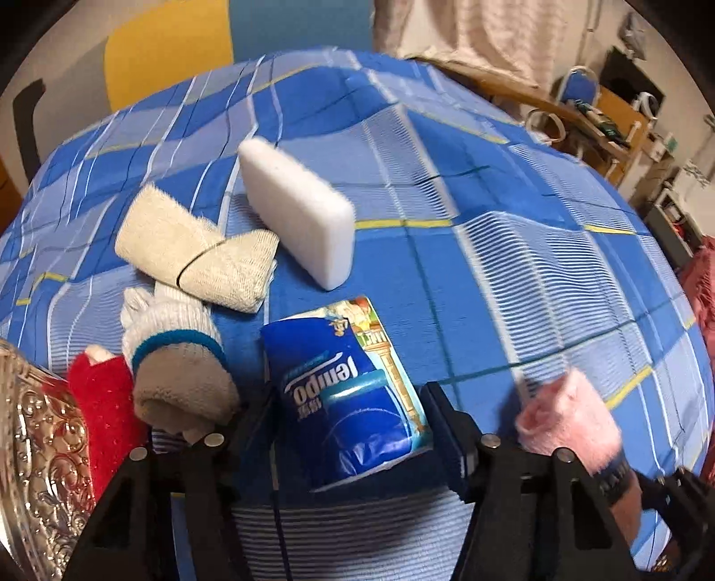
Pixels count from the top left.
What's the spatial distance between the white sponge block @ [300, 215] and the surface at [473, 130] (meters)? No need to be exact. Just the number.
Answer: 0.28
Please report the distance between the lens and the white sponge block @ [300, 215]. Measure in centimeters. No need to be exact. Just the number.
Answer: 12
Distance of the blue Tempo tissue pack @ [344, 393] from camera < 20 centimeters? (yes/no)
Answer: Yes
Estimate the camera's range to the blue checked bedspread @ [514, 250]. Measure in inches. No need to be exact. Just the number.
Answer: 7
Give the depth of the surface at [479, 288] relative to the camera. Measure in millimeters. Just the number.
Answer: 159
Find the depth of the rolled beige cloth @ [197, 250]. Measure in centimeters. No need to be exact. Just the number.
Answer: 13
